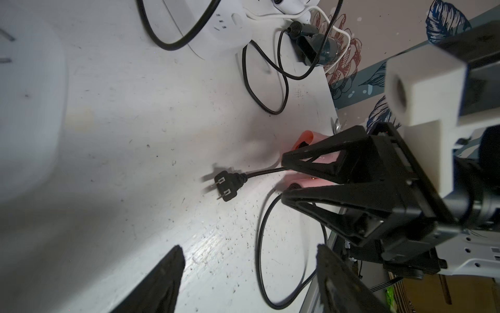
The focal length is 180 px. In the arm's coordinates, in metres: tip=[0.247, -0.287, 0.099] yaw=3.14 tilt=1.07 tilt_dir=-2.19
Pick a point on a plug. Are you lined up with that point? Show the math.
Plug: at (230, 181)
Where the gripper would land, going straight down: (177, 239)
Gap right in the picture ≈ 0.039 m
Gap up in the picture ≈ 0.049 m
Picture right, in the arm's axes = (cos(yaw), sin(yaw)) = (cos(3.14), sin(3.14)) = (-1.000, 0.002)
Picture up, in the arm's axes = (-sin(yaw), cos(yaw)) = (-0.002, -1.000)
Move = gap right × picture right + gap up × picture up = 0.039 × (-1.000, 0.002) + 0.049 × (-0.002, -1.000) = (-0.039, -0.049) m
Target = tip + move = (0.247, -0.287) + (-0.039, -0.049) = (0.208, -0.336) m
Distance to move = √((-0.039)² + (-0.049)²) = 0.063 m
Lined up (within 0.02 m)? 0.063 ≥ 0.02, so no
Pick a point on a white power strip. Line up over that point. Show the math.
White power strip: at (224, 35)
Where the gripper would land, going straight down: (177, 239)
Gap right in the picture ≈ 0.011 m
Gap up in the picture ≈ 0.197 m
Picture right, in the arm's axes = (cos(yaw), sin(yaw)) = (cos(3.14), sin(3.14)) = (-1.000, 0.002)
Picture up, in the arm's axes = (-sin(yaw), cos(yaw)) = (-0.002, -1.000)
Move = gap right × picture right + gap up × picture up = 0.011 × (-1.000, 0.002) + 0.197 × (-0.002, -1.000) = (-0.011, -0.197) m
Target = tip + move = (0.247, -0.287) + (-0.011, -0.197) = (0.236, -0.484) m
Distance to move = √((-0.011)² + (-0.197)²) = 0.197 m
Lined up to begin with (within 0.02 m)? 0.197 ≥ 0.02, so no
